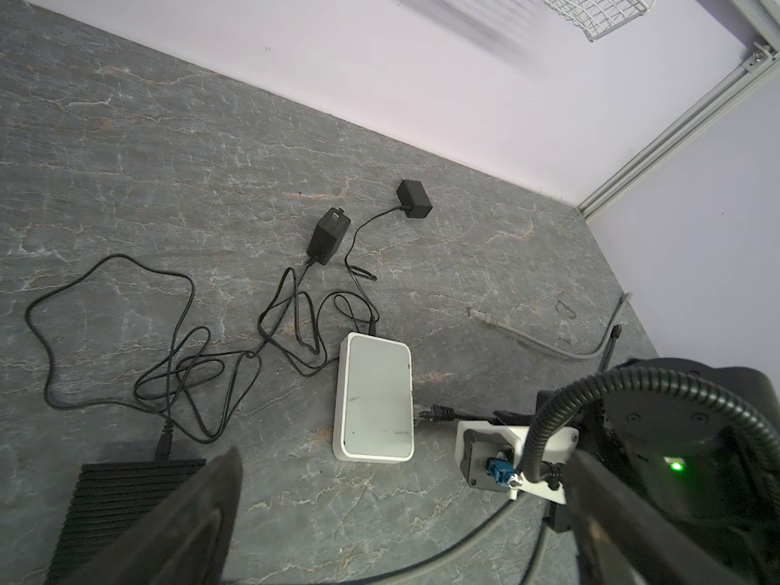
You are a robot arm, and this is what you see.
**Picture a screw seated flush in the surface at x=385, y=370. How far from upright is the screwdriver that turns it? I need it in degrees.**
3°

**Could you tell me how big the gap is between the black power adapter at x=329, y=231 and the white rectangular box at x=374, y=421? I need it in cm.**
9 cm

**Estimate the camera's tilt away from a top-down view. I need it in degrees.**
42°

